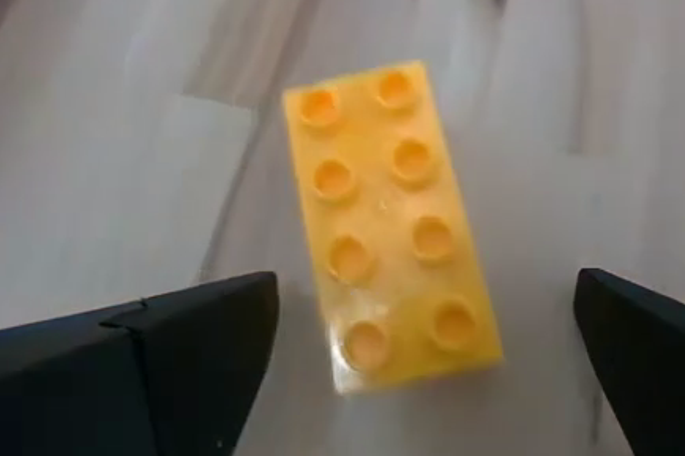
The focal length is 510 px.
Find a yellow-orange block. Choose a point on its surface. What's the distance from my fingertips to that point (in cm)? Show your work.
Where the fingertips would meet: at (428, 294), depth: about 11.0 cm
Yellow-orange block: at (389, 224), depth: about 9.8 cm
Ahead = object depth - fingertip depth = 9.8 - 11.0 = -1.2 cm
Right of the fingertips: about -0.9 cm
Down from the fingertips: about -1.5 cm
Straight-line distance = sqrt(ahead^2 + right^2 + down^2) = sqrt((-1.2)^2 + (-0.9)^2 + (-1.5)^2) = 2.1 cm
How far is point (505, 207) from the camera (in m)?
0.118
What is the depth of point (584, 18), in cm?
13.1
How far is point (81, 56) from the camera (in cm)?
14.1
